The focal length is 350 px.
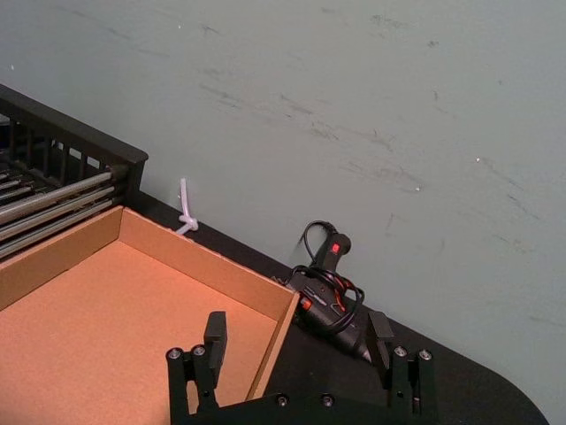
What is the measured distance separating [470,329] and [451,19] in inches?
13.03

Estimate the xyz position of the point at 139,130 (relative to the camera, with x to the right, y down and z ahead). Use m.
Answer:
(-0.184, -0.110, 0.437)

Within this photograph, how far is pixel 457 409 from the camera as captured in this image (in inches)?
12.80

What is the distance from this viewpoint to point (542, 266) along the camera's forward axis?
0.359 m

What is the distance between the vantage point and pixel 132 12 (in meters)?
0.388

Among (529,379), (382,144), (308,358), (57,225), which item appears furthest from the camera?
(529,379)

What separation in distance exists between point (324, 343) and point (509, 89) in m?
0.292

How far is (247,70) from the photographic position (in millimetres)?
371

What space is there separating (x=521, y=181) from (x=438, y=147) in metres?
0.085

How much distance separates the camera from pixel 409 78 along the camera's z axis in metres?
0.332

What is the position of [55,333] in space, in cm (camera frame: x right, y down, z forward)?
(-16.6, 8.3, 24.9)

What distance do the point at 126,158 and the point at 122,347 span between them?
0.565ft

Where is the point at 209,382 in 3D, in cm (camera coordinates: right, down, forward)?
(-3.1, 6.8, 14.2)

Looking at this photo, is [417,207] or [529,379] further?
[529,379]

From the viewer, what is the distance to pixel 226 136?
403 millimetres

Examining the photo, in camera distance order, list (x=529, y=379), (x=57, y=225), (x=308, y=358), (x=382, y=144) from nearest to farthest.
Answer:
(x=57, y=225) → (x=308, y=358) → (x=382, y=144) → (x=529, y=379)

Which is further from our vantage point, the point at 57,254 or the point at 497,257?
the point at 497,257

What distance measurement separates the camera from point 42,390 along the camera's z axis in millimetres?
215

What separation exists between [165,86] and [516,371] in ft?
1.744

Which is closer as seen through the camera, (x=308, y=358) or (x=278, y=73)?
(x=308, y=358)

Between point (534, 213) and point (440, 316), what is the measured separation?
5.99 inches

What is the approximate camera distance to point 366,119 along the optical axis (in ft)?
1.167

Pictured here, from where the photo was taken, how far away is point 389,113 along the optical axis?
348 mm
